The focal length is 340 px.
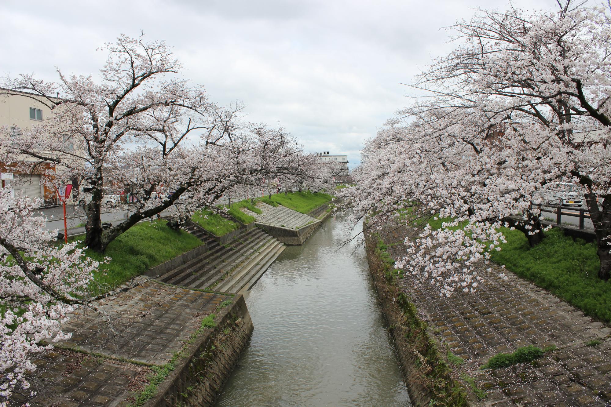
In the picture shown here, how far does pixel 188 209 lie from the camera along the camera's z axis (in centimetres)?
1422

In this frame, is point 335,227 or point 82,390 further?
point 335,227

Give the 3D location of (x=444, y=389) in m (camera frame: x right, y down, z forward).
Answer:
(2.72, 3.63, 6.67)

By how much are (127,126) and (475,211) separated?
33.4ft

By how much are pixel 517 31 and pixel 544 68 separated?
2.14m

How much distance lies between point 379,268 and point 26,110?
30.7 metres

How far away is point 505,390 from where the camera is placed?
5996 mm

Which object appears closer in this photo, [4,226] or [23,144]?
[4,226]

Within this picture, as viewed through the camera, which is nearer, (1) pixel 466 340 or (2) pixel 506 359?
(2) pixel 506 359

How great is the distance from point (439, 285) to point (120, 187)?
37.2 feet

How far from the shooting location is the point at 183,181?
40.8ft

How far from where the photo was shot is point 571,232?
9969 millimetres

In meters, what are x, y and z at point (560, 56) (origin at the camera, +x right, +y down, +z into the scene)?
(5.41, -3.12, 7.23)

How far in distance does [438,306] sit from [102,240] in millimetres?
10592

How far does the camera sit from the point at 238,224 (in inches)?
899

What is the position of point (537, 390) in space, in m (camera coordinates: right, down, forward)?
(3.94, 3.18, 5.79)

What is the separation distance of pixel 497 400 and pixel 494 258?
6476mm

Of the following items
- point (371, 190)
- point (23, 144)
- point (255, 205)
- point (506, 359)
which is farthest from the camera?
point (255, 205)

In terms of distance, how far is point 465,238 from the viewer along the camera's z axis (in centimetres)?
715

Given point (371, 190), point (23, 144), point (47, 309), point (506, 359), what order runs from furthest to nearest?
point (371, 190), point (23, 144), point (506, 359), point (47, 309)

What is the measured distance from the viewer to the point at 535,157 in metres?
8.14

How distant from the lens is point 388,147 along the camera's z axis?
1638cm

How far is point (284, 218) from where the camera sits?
31.6 m
